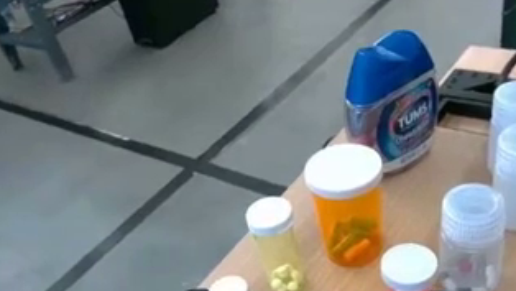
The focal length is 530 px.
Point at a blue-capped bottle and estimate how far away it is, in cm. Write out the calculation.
Location: (393, 97)
Edges: (391, 33), (391, 171)
Apparent size = 171 - 33 = 138 px
Actual size ≈ 9.5 cm
Distance = focal length · actual size / apparent size = 530 · 9.5 / 138 = 36.5 cm
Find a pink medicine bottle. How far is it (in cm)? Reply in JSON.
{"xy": [408, 262], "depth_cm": 25.4}
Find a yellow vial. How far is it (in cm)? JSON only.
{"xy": [268, 214], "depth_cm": 30.1}
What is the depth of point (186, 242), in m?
1.884
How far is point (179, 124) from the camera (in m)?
2.507
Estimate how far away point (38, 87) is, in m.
3.140
